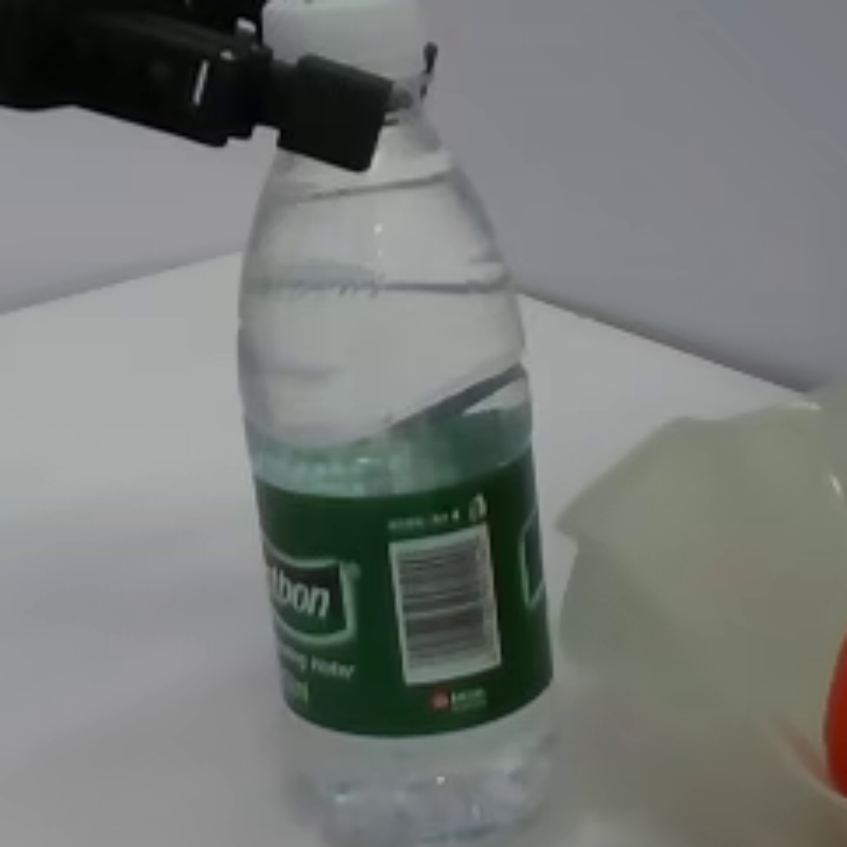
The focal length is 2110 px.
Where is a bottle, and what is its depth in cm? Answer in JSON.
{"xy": [386, 390], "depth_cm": 42.0}
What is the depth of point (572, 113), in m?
0.78
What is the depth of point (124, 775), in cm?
51.9
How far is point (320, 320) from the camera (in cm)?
42.2
